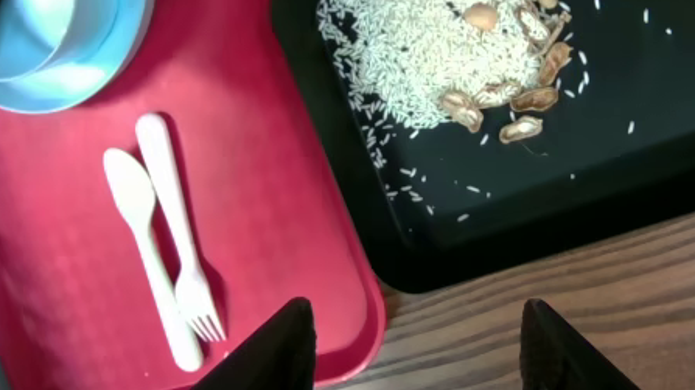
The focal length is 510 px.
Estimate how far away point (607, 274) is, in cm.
28.6
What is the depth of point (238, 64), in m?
0.31
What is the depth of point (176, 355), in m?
0.34
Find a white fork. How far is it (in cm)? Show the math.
Pixel: (195, 300)
Edges: (144, 115), (207, 341)
Apparent size = sqrt((207 - 144)**2 + (341 - 115)**2) = 235 px
True size ~ 15.8 cm
Depth = focal length * true size / apparent size = 510 * 15.8 / 235 = 34.3 cm
